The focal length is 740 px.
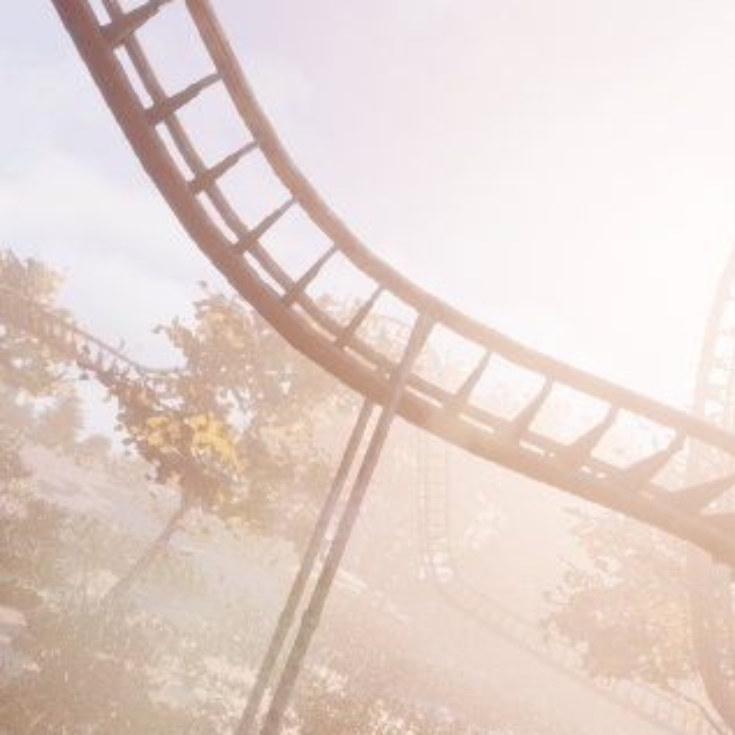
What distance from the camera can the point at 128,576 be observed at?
29511 mm

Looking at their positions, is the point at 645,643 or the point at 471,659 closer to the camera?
the point at 645,643

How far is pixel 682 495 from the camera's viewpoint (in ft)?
33.2

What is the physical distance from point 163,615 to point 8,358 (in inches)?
796

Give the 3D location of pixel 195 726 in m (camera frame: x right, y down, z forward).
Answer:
(-5.16, 10.92, 21.42)

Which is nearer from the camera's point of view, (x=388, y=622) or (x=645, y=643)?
(x=645, y=643)

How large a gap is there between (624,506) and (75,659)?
1994cm

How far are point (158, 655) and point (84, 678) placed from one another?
6111 mm

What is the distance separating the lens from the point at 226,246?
31.5 ft

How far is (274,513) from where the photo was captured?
2895 cm

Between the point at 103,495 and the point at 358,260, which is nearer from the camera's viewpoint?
the point at 358,260

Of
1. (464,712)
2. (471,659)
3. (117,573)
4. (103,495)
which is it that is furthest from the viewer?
(471,659)

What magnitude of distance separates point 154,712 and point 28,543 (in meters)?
14.5

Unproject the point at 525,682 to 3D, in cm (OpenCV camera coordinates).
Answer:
(1585, 3184, 7005)

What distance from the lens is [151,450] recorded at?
28670mm

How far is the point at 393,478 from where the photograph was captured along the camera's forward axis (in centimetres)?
7166

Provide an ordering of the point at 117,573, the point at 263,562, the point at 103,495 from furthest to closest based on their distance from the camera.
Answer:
the point at 263,562
the point at 103,495
the point at 117,573

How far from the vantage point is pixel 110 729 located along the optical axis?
60.0 ft

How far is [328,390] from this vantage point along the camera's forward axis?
2934 cm

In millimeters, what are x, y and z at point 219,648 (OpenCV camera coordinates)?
(-6465, 12431, 31522)

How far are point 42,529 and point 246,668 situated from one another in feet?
41.7

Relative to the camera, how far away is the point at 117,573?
121 ft

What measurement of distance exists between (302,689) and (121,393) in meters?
15.1
